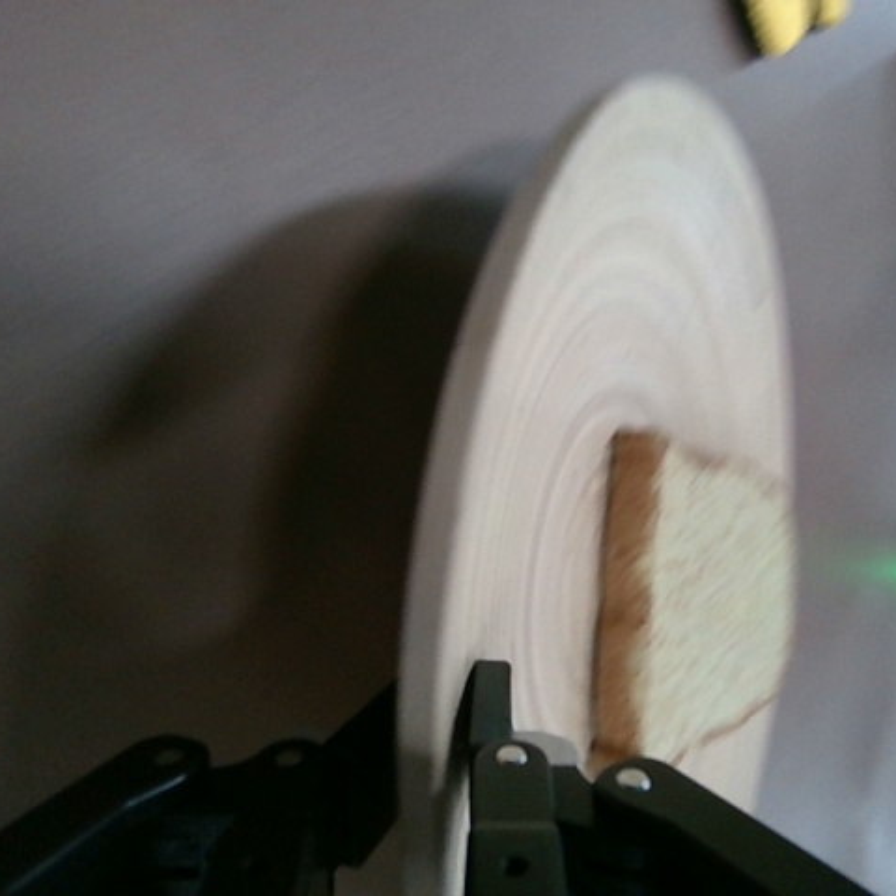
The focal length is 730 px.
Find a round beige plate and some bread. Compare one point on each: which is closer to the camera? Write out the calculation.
Round beige plate: at (626, 303), depth ≈ 21.7 cm
Bread: at (697, 615), depth ≈ 24.5 cm
Depths: 21.7 < 24.5
Closer to the camera: round beige plate
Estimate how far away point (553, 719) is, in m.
0.202
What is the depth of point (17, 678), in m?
0.136
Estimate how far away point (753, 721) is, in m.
0.313
